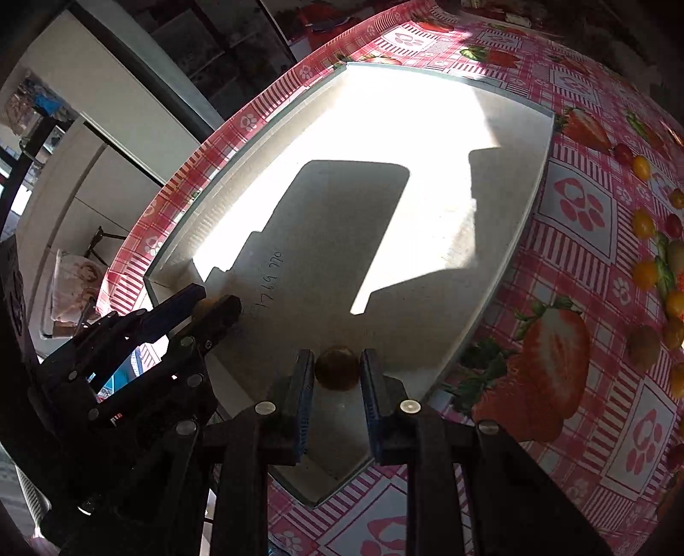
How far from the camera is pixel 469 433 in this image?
0.066m

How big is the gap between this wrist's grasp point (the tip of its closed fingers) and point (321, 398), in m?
0.023

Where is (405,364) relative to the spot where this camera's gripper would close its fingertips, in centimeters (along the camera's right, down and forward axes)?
(3.4, 0.0, -0.3)

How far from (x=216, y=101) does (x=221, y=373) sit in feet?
5.835

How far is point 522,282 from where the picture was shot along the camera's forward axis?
0.119 m

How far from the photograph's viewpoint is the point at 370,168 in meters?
0.174

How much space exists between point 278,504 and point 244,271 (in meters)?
0.159

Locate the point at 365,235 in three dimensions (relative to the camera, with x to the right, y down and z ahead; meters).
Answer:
(0.019, -0.035, 0.157)

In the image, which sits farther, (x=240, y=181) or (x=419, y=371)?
(x=240, y=181)

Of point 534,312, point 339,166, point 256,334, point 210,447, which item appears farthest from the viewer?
point 339,166

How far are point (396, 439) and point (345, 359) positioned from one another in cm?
5.2

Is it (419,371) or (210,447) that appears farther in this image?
(419,371)

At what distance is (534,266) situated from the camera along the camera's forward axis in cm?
11.9

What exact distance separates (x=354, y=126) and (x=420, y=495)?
0.794 feet

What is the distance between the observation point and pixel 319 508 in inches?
4.46

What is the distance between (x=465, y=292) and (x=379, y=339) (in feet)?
0.172

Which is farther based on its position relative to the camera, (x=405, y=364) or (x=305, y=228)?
(x=305, y=228)

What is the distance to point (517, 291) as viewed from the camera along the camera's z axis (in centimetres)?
11.9

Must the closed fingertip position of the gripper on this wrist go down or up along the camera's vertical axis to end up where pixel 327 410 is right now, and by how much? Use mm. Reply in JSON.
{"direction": "down", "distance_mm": 26}

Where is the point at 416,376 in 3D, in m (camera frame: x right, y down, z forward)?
(0.040, 0.042, 0.123)

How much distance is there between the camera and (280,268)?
16.9cm

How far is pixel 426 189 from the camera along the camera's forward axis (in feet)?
0.505

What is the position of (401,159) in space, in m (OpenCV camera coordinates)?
(0.048, -0.096, 0.168)

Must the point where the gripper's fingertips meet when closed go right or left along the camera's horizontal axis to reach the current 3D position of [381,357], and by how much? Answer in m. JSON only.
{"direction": "right", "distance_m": 0.023}

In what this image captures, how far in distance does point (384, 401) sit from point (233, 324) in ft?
0.402

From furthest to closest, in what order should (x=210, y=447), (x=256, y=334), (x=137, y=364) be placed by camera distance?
(x=137, y=364)
(x=256, y=334)
(x=210, y=447)

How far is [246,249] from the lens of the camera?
18.5 cm
